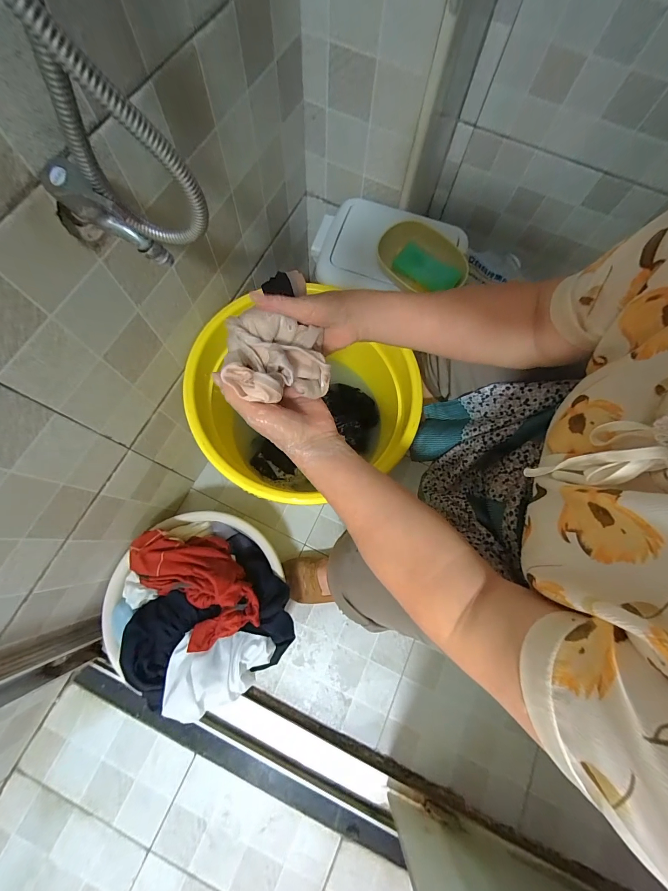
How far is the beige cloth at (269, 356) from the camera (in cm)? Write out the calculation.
Edges: (220, 370), (330, 370)
True size ≈ 11.1 cm
Apparent size = 330 − 220 = 110 px
Focal length ≈ 330 px
Distance = focal length × true size ÷ apparent size = 330 × 11.1 ÷ 110 = 33.3 cm
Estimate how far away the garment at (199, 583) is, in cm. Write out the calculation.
Edges: (147, 530), (214, 645)
True size ≈ 22.9 cm
Apparent size = √((214 − 147)² + (645 − 530)²) = 133 px
Distance = focal length × true size ÷ apparent size = 330 × 22.9 ÷ 133 = 56.8 cm
